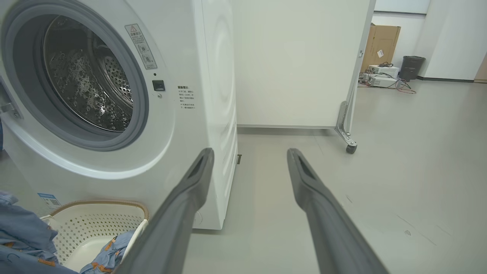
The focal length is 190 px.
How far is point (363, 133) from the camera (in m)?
1.145
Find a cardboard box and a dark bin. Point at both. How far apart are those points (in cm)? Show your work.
Cardboard box: at (381, 41), depth ≈ 243.9 cm
Dark bin: at (412, 67), depth ≈ 230.1 cm
Gap across the image ≈ 50.9 cm
Depth gap = 243.9 − 230.1 = 13.8 cm
Straight-line distance = √(gap across the image² + depth gap²) = √(50.9² + 13.8²) = 52.7 cm
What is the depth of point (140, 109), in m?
0.397
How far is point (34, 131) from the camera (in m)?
0.450
